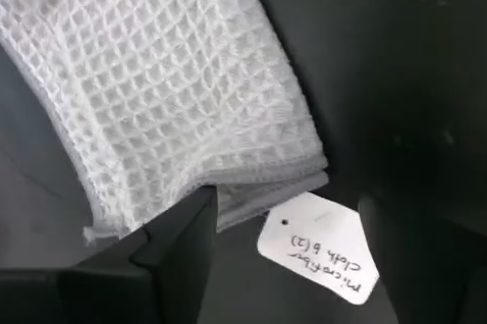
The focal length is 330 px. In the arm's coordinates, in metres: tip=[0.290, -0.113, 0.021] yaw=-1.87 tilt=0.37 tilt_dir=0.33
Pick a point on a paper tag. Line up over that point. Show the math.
Paper tag: at (319, 246)
Going straight down, the gripper lands at: (297, 191)
Offset right in the image ≈ 0.008 m
Offset up in the image ≈ -0.026 m
Image right, in the arm's axes = (cos(yaw), sin(yaw)) = (cos(-1.87), sin(-1.87)) = (-0.295, -0.956)
Image up, in the arm's axes = (-sin(yaw), cos(yaw)) = (0.956, -0.295)
Move = offset right · image right + offset up · image up = 0.008 · (-0.295, -0.956) + (-0.026) · (0.956, -0.295) = (-0.027, 0.000) m
Goal = tip + move = (0.290, -0.113) + (-0.027, 0.000) = (0.263, -0.113) m
Distance to move = √((-0.027)² + 0.000²) = 0.027 m
Lined up to begin with (within 0.02 m)? 0.027 ≥ 0.02, so no
